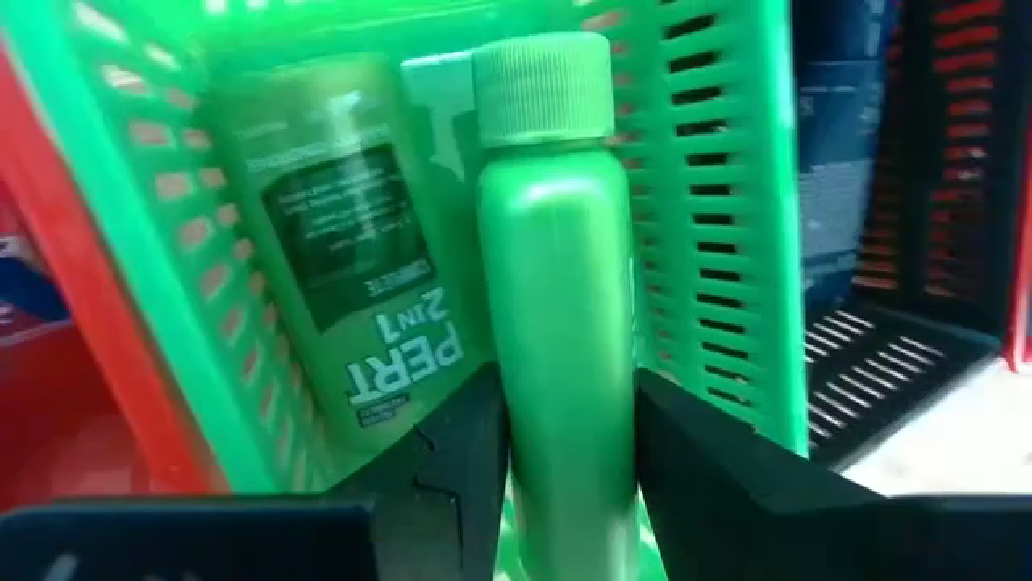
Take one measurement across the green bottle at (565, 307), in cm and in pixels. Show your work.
Actual span ≈ 2.2 cm
Opposite edges: (492, 311), (631, 304)
Apparent span = √((631 - 492)² + (311 - 304)²) = 139 px
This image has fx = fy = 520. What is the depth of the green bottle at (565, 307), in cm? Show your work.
Depth = focal length × actual span / apparent span = 520 × 2.2 / 139 = 8.2 cm
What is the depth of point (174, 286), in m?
0.06
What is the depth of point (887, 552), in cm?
4.0
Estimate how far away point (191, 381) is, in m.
0.07
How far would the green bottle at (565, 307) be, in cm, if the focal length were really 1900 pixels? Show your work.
Depth = focal length × actual span / apparent span = 1900 × 2.2 / 139 = 30.1 cm
